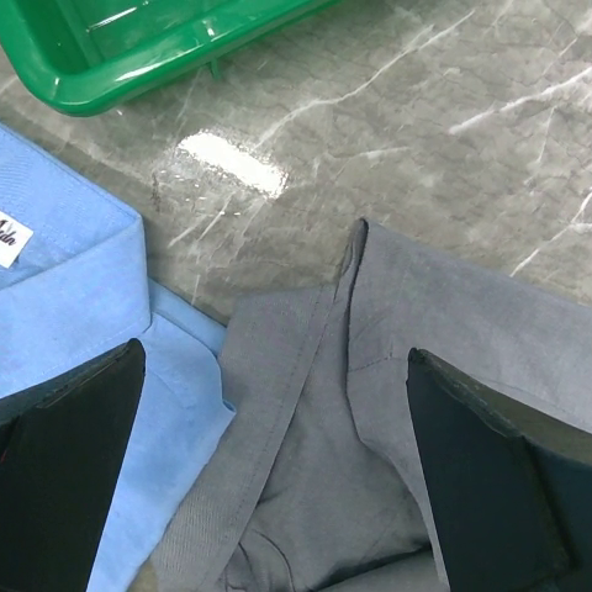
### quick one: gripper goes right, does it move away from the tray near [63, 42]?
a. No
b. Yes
b

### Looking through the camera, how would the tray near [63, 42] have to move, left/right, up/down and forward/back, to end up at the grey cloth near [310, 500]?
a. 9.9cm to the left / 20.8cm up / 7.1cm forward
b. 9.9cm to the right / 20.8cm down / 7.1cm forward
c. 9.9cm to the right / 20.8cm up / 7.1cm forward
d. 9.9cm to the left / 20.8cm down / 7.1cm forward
b

